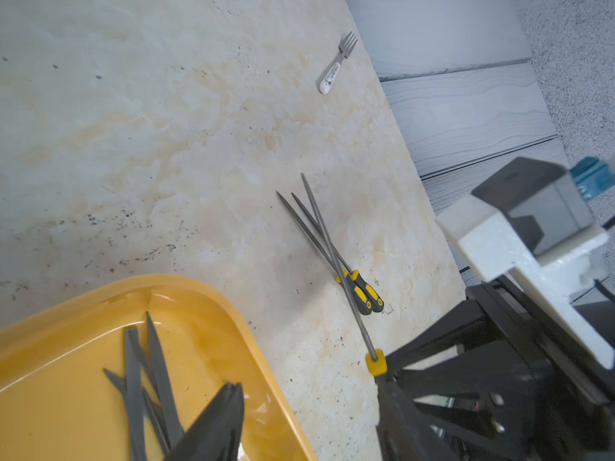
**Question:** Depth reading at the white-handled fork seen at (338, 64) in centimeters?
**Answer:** 43.9

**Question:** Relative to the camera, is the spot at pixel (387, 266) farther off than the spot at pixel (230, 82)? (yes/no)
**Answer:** yes

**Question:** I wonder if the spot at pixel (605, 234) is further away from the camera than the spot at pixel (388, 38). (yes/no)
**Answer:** no

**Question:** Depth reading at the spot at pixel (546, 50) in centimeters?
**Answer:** 48.9

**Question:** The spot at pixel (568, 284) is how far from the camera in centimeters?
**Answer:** 10.9

